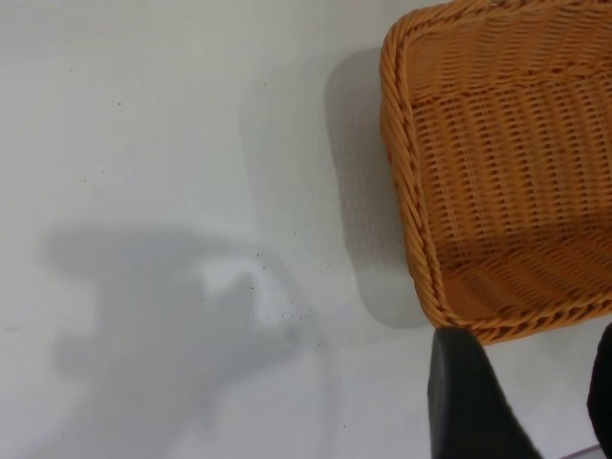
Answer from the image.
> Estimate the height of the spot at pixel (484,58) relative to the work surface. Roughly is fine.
41 mm.
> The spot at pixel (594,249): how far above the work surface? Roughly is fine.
32 mm.
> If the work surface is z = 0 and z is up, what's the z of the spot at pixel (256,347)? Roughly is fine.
0 mm.
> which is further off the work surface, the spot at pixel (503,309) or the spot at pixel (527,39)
The spot at pixel (503,309).
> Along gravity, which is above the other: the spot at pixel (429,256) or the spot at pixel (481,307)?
The spot at pixel (429,256).
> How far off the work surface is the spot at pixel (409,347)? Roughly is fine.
0 mm.
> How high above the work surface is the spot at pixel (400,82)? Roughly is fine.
86 mm.
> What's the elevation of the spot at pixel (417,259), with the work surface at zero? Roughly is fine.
86 mm.
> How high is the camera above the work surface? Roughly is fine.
401 mm.
